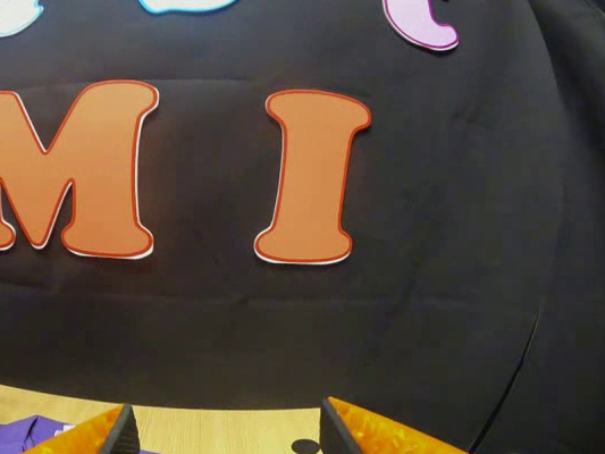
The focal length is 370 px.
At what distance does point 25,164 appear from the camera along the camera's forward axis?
0.435m

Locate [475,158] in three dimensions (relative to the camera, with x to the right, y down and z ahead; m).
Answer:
(0.335, -0.151, 0.630)

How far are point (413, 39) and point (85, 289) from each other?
0.757 meters

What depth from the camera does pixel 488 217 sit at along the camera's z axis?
0.662 metres

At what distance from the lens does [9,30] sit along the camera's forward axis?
1.271 ft

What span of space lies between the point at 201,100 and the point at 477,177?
0.510 metres

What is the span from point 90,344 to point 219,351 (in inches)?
9.54

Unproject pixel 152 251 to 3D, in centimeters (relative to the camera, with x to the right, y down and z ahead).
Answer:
(-22.9, 4.1, 52.6)

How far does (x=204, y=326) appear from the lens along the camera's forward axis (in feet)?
1.920

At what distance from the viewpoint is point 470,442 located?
76.4 cm

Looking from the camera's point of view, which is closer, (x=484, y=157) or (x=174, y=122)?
(x=174, y=122)

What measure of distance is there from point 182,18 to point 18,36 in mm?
288

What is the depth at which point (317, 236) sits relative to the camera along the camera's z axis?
1.927 ft

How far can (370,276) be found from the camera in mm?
634

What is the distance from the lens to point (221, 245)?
552mm

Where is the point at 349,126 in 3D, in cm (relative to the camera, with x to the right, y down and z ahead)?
(7.9, -17.8, 55.5)

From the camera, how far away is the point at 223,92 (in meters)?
0.498

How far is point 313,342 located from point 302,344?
0.071ft

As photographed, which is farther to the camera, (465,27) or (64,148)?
(465,27)

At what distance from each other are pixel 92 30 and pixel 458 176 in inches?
26.69

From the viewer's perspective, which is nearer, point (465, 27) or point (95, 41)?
point (95, 41)
